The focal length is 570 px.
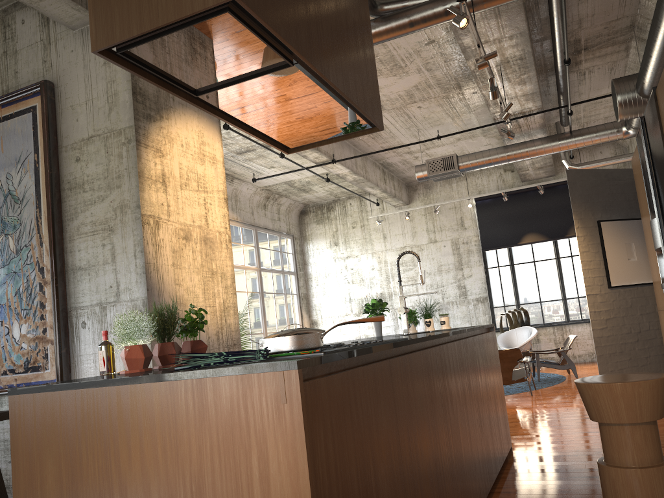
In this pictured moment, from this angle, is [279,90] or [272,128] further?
[272,128]

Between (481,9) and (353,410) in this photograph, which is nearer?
(353,410)

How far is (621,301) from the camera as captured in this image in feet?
24.5

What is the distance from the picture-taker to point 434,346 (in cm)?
351

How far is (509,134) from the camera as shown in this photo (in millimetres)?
7500

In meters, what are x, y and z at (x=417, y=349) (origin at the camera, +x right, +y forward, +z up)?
(0.47, 3.16, -0.45)

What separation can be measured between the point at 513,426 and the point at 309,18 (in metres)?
5.73

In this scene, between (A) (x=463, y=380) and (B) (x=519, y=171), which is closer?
(A) (x=463, y=380)

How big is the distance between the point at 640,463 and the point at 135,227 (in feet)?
14.6

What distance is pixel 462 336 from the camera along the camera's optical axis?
14.4 ft

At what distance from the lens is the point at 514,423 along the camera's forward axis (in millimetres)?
7082

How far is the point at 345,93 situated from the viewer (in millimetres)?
2897

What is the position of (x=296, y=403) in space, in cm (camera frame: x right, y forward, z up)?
(-11, 172, -40)

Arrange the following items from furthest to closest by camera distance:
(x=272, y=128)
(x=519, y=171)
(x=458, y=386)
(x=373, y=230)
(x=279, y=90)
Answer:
1. (x=373, y=230)
2. (x=519, y=171)
3. (x=458, y=386)
4. (x=272, y=128)
5. (x=279, y=90)

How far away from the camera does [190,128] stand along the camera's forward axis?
632 centimetres

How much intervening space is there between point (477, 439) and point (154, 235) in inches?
135

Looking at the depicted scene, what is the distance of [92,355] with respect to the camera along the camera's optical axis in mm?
5492

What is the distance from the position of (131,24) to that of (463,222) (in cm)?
1385

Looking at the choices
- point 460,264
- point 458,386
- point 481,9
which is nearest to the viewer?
point 458,386

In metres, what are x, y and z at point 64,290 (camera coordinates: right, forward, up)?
(-2.63, 5.64, -0.23)

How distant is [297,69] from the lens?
2590 millimetres

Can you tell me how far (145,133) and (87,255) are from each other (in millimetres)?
1317

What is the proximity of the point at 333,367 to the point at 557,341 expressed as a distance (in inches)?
529
